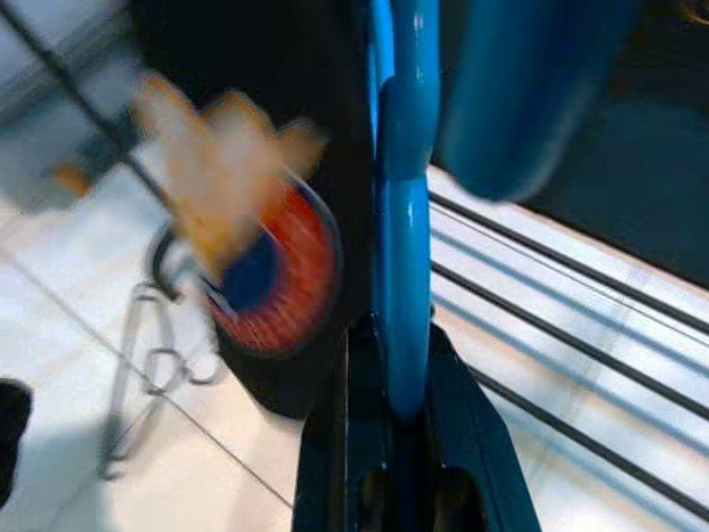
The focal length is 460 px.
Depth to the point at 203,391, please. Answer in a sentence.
Measured from the camera, the point at 203,391 is 27.7 in away.
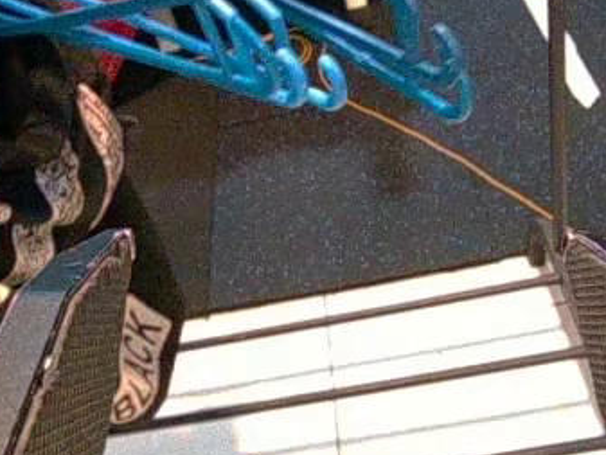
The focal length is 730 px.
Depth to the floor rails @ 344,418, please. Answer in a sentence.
Measured from the camera, the floor rails @ 344,418 is 36.7 in away.
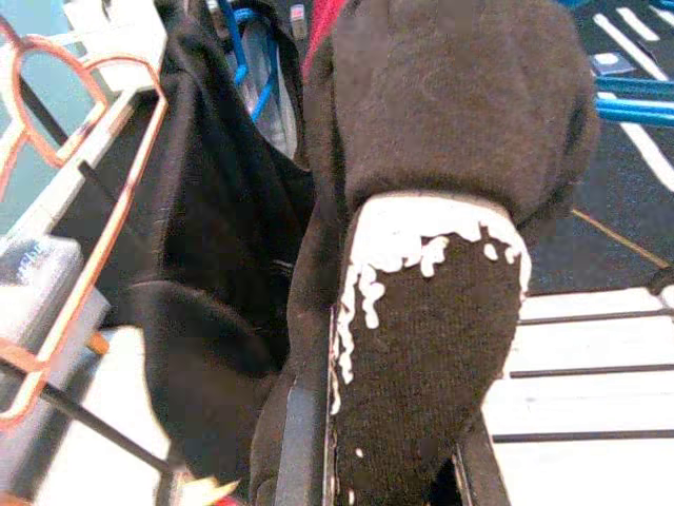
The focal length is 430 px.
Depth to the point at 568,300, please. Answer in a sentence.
Measured from the camera, the point at 568,300 is 36.5 in away.
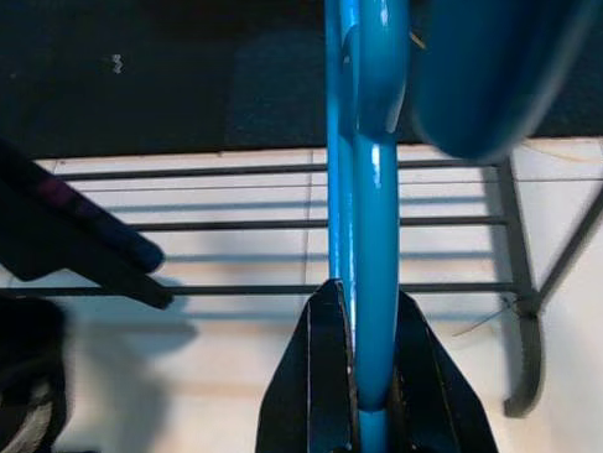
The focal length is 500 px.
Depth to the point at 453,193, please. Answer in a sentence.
Measured from the camera, the point at 453,193 is 31.1 in away.
